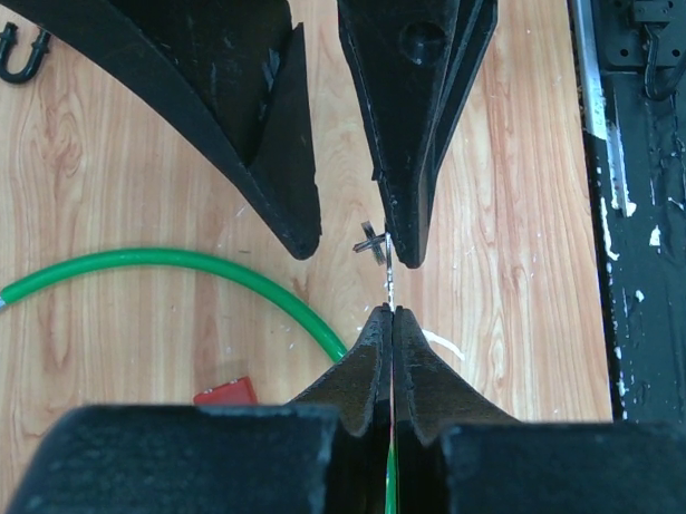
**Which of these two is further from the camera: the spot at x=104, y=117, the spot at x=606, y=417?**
the spot at x=104, y=117

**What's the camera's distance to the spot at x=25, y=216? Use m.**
~0.344 m

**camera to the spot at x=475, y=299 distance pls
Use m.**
~0.317 m

